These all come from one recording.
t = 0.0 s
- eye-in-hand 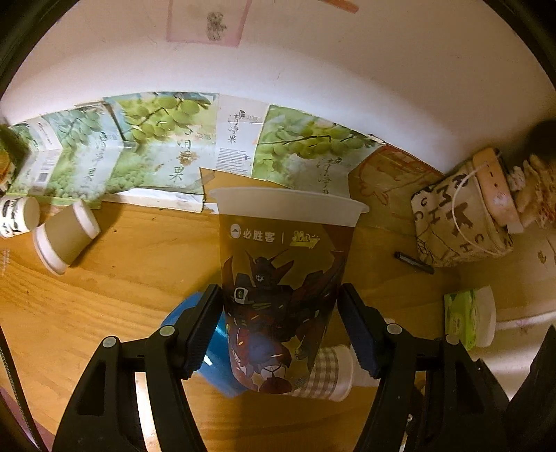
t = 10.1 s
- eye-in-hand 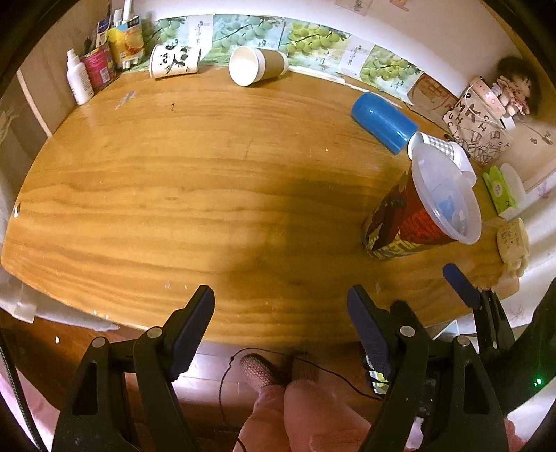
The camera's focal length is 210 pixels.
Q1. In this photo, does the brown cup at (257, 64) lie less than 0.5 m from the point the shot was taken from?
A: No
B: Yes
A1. B

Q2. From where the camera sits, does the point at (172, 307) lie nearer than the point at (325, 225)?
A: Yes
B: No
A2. A

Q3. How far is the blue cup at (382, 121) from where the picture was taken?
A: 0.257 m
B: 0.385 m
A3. A

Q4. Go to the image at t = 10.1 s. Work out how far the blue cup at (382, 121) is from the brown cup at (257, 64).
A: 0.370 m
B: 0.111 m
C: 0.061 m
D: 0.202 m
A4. D

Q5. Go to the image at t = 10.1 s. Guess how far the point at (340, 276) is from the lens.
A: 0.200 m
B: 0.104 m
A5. A

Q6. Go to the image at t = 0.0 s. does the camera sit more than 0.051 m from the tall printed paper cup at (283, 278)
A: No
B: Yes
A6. B

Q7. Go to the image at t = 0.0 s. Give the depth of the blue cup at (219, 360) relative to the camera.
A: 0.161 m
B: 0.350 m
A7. A

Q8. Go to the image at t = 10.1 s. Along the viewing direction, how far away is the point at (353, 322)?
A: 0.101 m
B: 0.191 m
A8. A

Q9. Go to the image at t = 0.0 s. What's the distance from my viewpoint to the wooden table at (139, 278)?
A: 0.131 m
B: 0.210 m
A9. B

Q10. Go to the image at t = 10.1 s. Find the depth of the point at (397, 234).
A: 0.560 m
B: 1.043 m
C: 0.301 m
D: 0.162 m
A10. D

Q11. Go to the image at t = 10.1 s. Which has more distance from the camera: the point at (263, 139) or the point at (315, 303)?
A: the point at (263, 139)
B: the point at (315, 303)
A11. A

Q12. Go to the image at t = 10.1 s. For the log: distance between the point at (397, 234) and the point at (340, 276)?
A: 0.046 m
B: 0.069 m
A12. B

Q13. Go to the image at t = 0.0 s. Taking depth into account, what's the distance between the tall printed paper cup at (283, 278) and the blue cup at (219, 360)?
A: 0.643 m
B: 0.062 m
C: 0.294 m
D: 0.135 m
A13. D

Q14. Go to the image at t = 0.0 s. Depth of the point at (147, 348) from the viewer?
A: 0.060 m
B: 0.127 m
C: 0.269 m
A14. A

